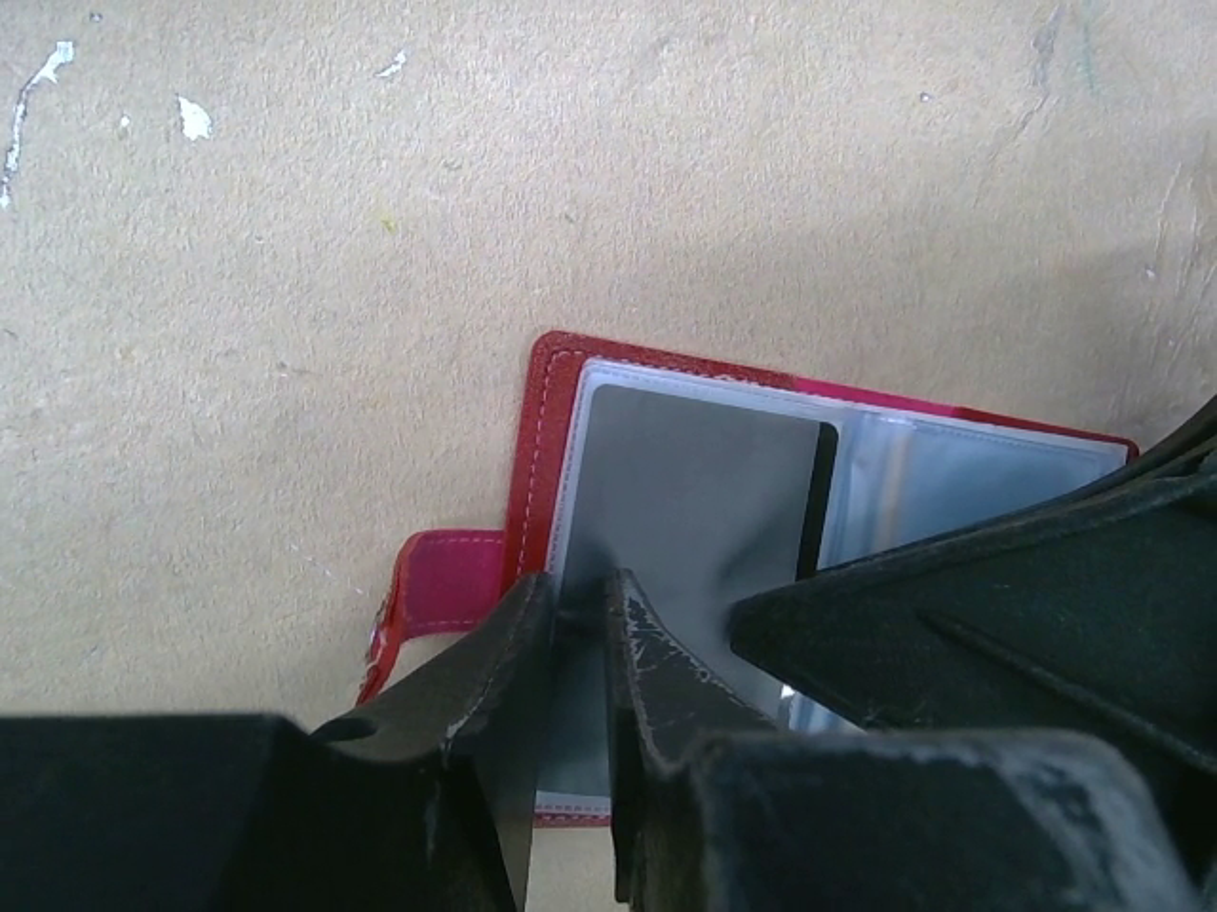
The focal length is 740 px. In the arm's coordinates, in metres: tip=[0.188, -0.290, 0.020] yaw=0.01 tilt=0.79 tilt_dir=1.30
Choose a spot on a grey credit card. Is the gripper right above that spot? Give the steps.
Grey credit card: at (695, 498)
Spot straight below the gripper: (572, 582)
Error right in the picture: about 0.026 m
Error up in the picture: about 0.017 m
Picture right, in the arm's axes = (cos(yaw), sin(yaw)) = (cos(0.01), sin(0.01)) = (1.000, 0.010)
Picture up, in the arm's axes = (-sin(yaw), cos(yaw)) = (-0.010, 1.000)
Move = error right * picture right + error up * picture up = 0.026 * (1.000, 0.010) + 0.017 * (-0.010, 1.000) = (0.026, 0.017) m
Target = tip + move = (0.188, -0.290) + (0.026, 0.017) = (0.214, -0.273) m
Length of the move = sqrt(0.026^2 + 0.017^2) = 0.031 m
Lined up (within 0.02 m)? 0.031 >= 0.02, so no
